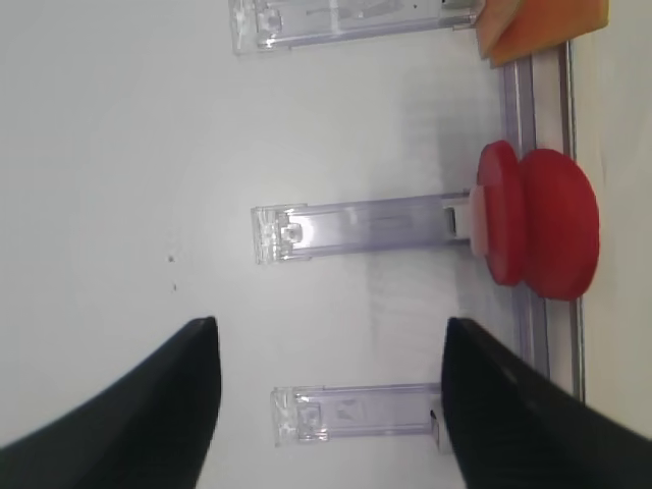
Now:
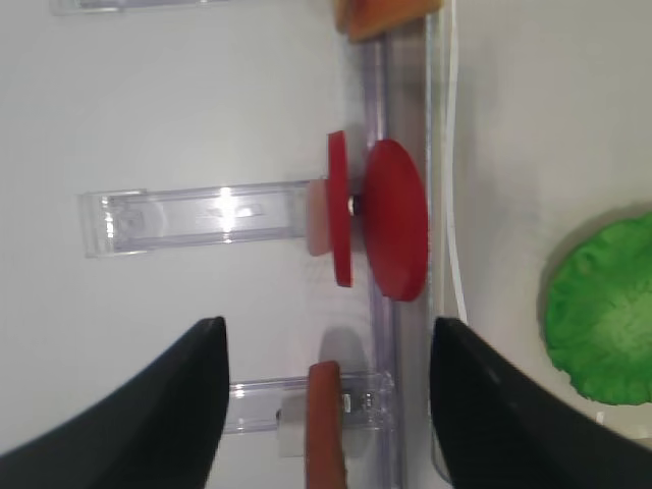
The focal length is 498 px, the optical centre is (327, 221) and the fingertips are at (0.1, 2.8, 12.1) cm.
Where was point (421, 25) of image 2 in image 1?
[563, 48]
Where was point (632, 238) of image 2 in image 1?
out of view
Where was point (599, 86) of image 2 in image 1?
out of view
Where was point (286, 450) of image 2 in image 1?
[443, 449]
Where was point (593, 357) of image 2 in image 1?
out of view
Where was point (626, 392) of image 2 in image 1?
out of view
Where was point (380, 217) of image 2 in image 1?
[540, 221]
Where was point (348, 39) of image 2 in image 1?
[490, 64]
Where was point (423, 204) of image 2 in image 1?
[595, 202]
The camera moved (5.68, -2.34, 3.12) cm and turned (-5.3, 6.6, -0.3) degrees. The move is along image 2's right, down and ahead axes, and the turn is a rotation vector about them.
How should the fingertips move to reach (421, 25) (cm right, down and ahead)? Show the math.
Match in image 1: (563, 48)
Lens distortion: small
Corrected for the turn = (563, 48) rotated by (5.3, -6.6, 0.3) degrees = (504, 5)
Shift in x = 504 − 421 = 83 px
Pixels from centre = 504 − 327 = 177 px
Depth = (focal length × move right − pixels from centre × move ahead) / shift = (498 × 5.68 − 177 × 3.12) / 83 = (2828.64 − 552.24) / 83 = 2276.4 / 83 = 27.4 cm
Right of the camera = (x − centre x) × depth / focal length = (421 − 327) × 27.4 / 498 = 5.2 cm
Down from the camera = (y − centre y) × depth / focal length = (25 − 221) × 27.4 / 498 = -10.8 cm
Offset = (right, down, depth) − fingertips = (5.2, -10.8, 27.4) − (0.1, 2.8, 12.1) = (5.1, -13.6, 15.3) cm
Would the fingertips close on that exact spot? no
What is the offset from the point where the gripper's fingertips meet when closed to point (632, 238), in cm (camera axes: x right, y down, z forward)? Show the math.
Match in image 1: out of view, so can't triangulate
Estimated depth ≈ 28.4 cm
Right of the camera ≈ 17.2 cm
Down from the camera ≈ 1.0 cm
Offset = (right, down, depth) − fingertips = (17.2, 1.0, 28.4) − (0.1, 2.8, 12.1) = (17.1, -1.8, 16.3) cm
Would the fingertips close on that exact spot? no
